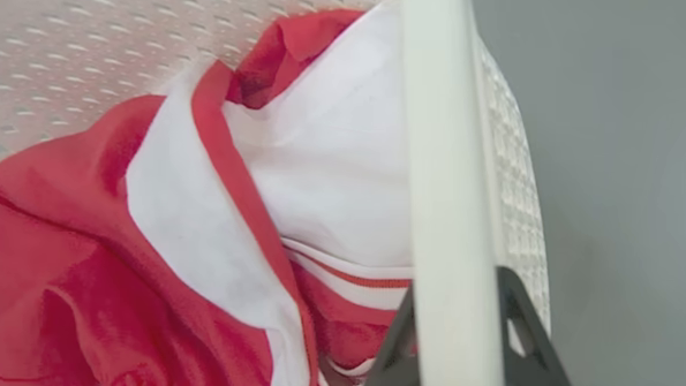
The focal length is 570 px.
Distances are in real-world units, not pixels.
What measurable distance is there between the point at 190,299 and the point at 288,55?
8.8 cm

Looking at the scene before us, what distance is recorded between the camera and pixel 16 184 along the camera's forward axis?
0.22m

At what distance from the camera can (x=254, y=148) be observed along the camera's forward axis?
0.20m

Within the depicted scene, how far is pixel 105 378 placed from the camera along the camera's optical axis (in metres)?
0.20

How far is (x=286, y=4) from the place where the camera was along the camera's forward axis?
204 mm

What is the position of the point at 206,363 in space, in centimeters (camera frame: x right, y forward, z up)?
(-4.5, 19.8, -5.8)

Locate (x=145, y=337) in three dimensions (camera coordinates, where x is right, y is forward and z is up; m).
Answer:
(-0.066, 0.202, -0.049)

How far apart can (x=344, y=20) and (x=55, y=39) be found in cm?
11.2

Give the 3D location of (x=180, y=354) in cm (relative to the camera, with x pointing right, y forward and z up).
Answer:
(-5.4, 20.1, -5.6)

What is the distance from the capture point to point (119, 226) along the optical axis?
20.3 centimetres

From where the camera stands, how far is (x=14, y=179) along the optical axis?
22.5 cm

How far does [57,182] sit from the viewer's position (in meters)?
0.22

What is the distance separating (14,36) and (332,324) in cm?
15.7

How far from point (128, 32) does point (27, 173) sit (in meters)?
0.06

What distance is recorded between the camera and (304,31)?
198 mm

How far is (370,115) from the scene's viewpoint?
182 mm

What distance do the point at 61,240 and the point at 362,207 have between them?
0.11m
